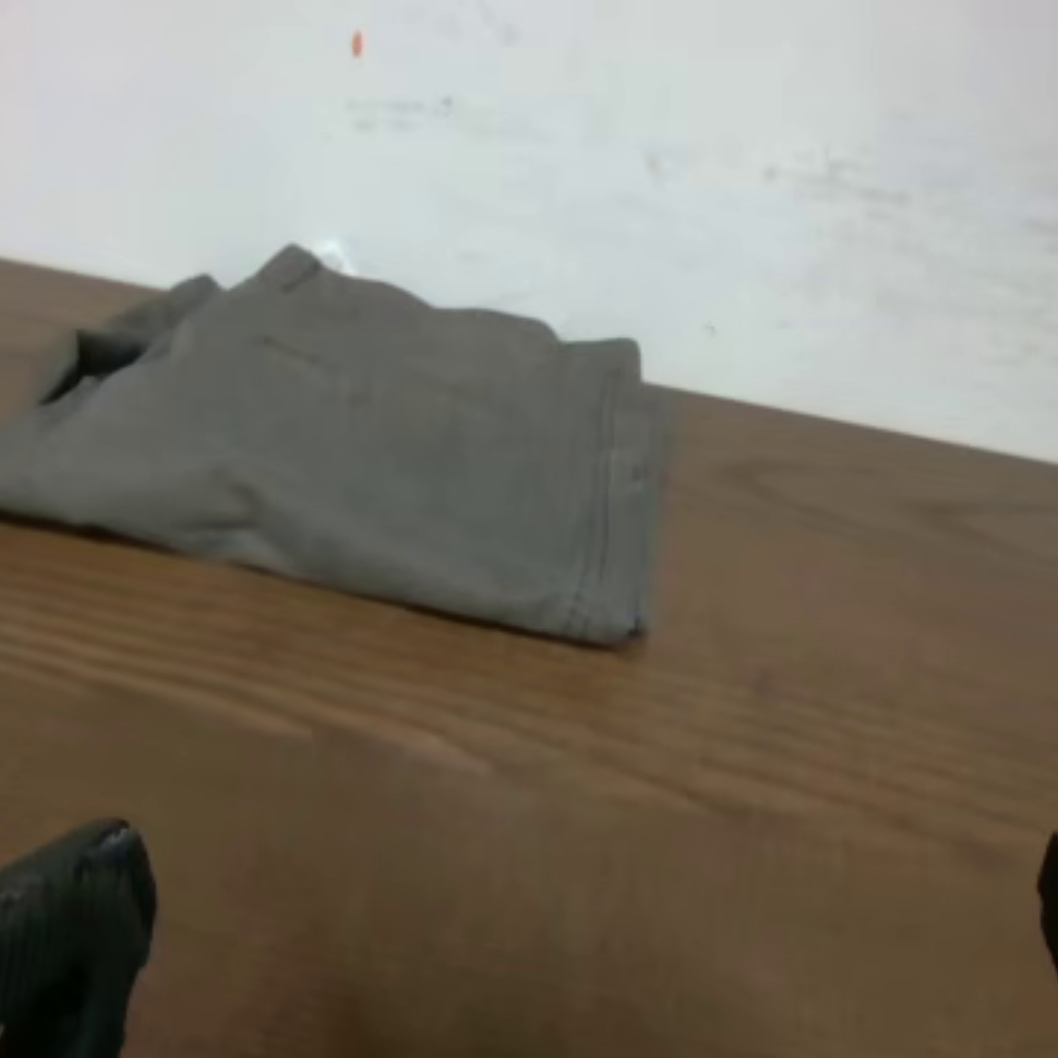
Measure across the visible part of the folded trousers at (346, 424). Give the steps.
Real size ≈ 29.0 cm
Edge pixels: (50, 360), (659, 492)
Size in pixels = √((659 - 50)² + (492 - 360)²) = 623 px
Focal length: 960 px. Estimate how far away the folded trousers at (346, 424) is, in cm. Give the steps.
Distance = focal length · real size / size in pixels = 960 · 29.0 / 623 = 44.7 cm
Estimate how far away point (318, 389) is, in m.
0.45
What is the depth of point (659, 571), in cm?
44.0
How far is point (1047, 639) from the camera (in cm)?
44.6
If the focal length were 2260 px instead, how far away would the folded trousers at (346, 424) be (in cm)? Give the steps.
Distance = focal length · real size / size in pixels = 2260 · 29.0 / 623 = 105.2 cm
